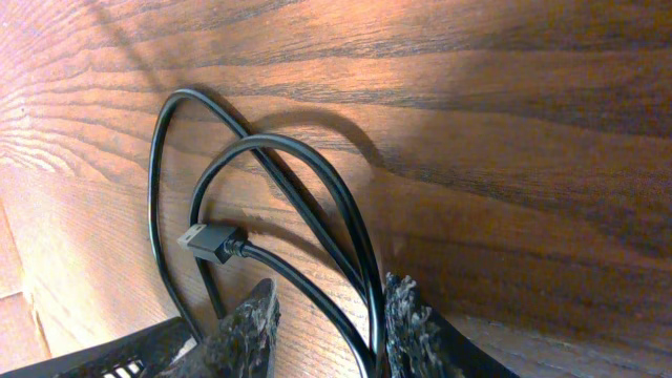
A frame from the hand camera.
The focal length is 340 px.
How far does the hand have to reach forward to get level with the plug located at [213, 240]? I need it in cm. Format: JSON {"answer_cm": 4.0}
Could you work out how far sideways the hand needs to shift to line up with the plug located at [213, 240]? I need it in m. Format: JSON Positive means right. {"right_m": -0.047}
